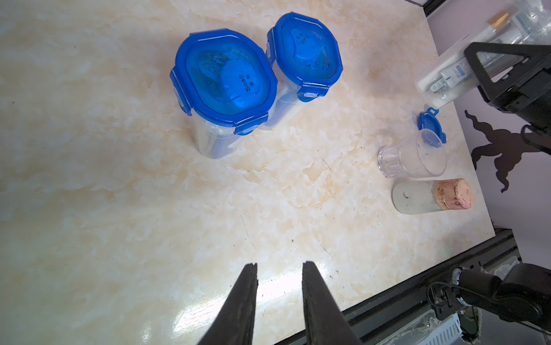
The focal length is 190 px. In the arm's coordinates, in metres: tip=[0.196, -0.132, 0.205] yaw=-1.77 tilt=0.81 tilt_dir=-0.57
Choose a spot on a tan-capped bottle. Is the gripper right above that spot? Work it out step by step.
Tan-capped bottle: at (497, 18)
Spot straight below the gripper: (228, 241)
Offset right in the picture ≈ 0.321 m
Offset up in the picture ≈ 0.279 m
Picture right, in the arm's axes = (cos(yaw), sin(yaw)) = (cos(-1.77), sin(-1.77)) = (-0.198, -0.980)
Picture up, in the arm's axes = (-sin(yaw), cos(yaw)) = (0.980, -0.198)
Move = offset right × picture right + offset up × picture up = 0.321 × (-0.198, -0.980) + 0.279 × (0.980, -0.198) = (0.210, -0.370) m
Goal = tip + move = (0.196, -0.132) + (0.210, -0.370) = (0.406, -0.502) m
Length of the move = √(0.210² + (-0.370)²) = 0.425 m
Lined up (within 0.02 m)? 0.425 ≥ 0.02, so no
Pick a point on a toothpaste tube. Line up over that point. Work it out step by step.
Toothpaste tube: at (455, 72)
Spot straight below the gripper: (228, 241)
Offset right in the picture ≈ 0.313 m
Offset up in the picture ≈ 0.237 m
Picture right, in the arm's axes = (cos(yaw), sin(yaw)) = (cos(-1.77), sin(-1.77)) = (-0.198, -0.980)
Picture up, in the arm's axes = (-sin(yaw), cos(yaw)) = (0.980, -0.198)
Move = offset right × picture right + offset up × picture up = 0.313 × (-0.198, -0.980) + 0.237 × (0.980, -0.198) = (0.170, -0.354) m
Goal = tip + move = (0.196, -0.132) + (0.170, -0.354) = (0.366, -0.486) m
Length of the move = √(0.170² + (-0.354)²) = 0.393 m
Lined up already (within 0.02 m)? 0.393 ≥ 0.02, so no
